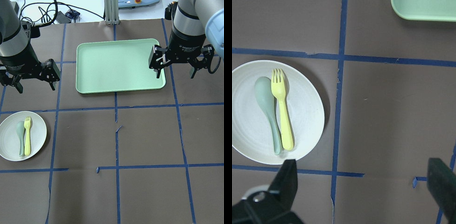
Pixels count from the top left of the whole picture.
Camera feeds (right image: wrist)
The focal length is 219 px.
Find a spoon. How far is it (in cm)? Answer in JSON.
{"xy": [270, 107], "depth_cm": 40.2}
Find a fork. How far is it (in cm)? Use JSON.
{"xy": [283, 112], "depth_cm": 40.5}
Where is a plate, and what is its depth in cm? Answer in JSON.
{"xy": [240, 116], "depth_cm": 41.6}
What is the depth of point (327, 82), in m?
0.401
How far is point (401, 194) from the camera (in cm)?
46.6
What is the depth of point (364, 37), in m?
0.376
